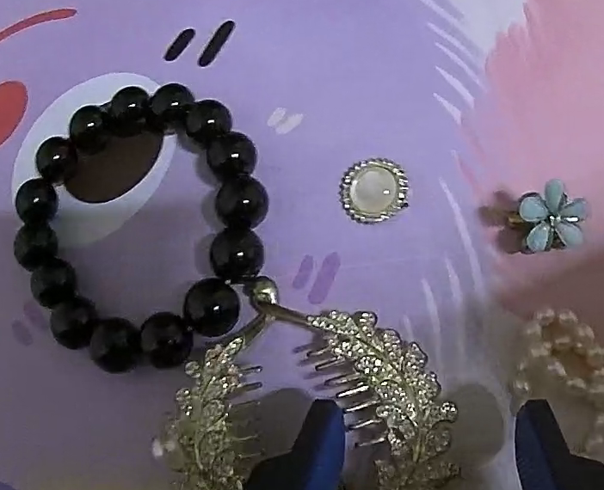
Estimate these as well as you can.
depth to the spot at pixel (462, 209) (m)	0.151
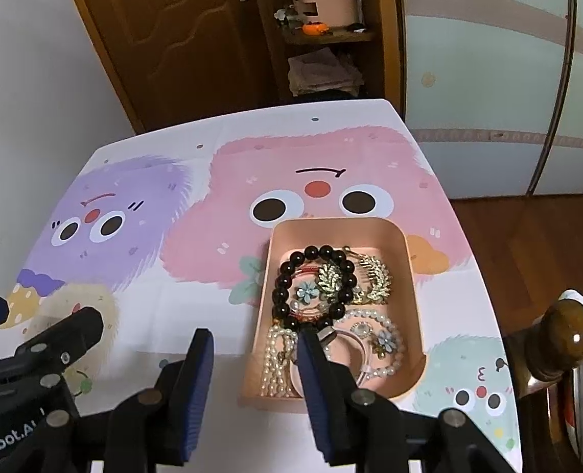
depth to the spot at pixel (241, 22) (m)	1.232
